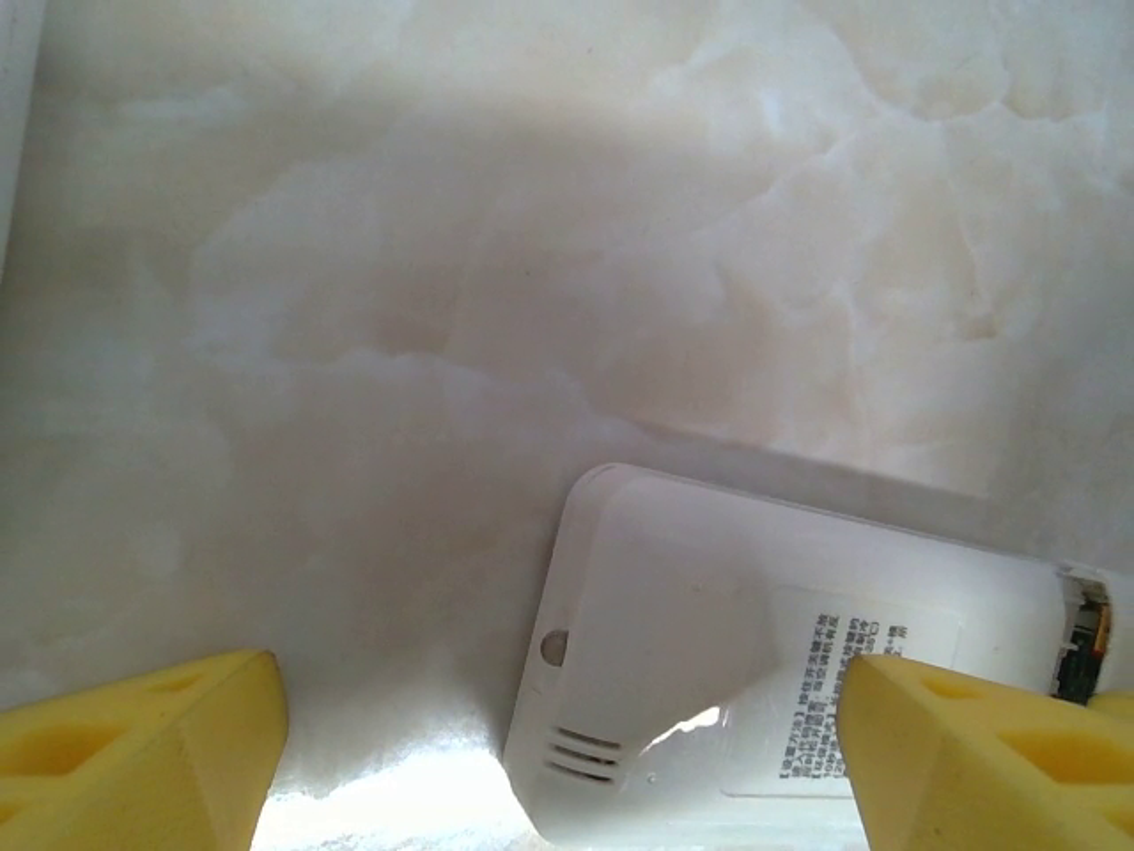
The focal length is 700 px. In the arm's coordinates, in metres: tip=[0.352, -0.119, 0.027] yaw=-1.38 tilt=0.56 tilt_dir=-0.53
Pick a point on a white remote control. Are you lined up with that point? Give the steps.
White remote control: at (709, 603)
Spot straight below the gripper: (560, 684)
Offset right in the picture ≈ 0.021 m
Offset up in the picture ≈ 0.009 m
Picture right, in the arm's axes = (cos(yaw), sin(yaw)) = (cos(-1.38), sin(-1.38)) = (0.190, -0.982)
Picture up, in the arm's axes = (-sin(yaw), cos(yaw)) = (0.982, 0.190)
Move = offset right × picture right + offset up × picture up = 0.021 × (0.190, -0.982) + 0.009 × (0.982, 0.190) = (0.013, -0.019) m
New position = tip + move = (0.352, -0.119) + (0.013, -0.019) = (0.365, -0.138) m
Distance to move = √(0.013² + (-0.019)²) = 0.023 m
Lined up (within 0.02 m)? 0.023 ≥ 0.02, so no
